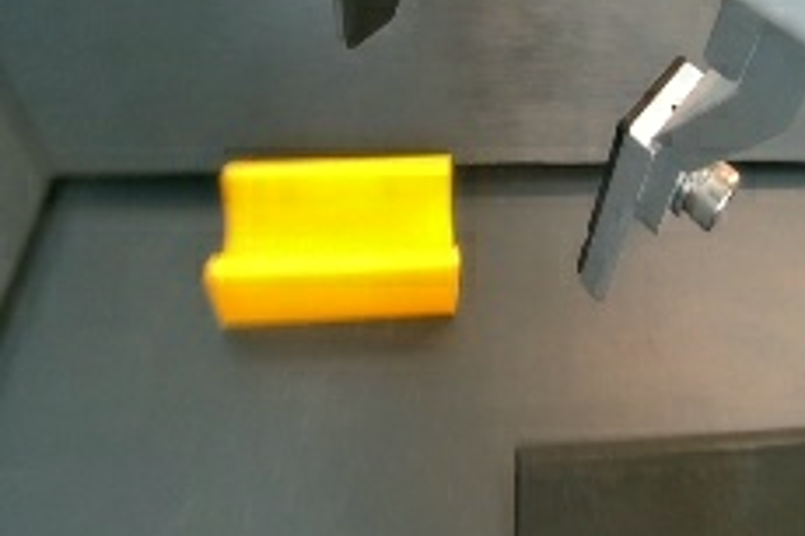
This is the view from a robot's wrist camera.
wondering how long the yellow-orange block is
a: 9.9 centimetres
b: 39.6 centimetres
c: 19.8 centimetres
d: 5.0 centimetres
a
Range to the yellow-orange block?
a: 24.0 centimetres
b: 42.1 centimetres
a
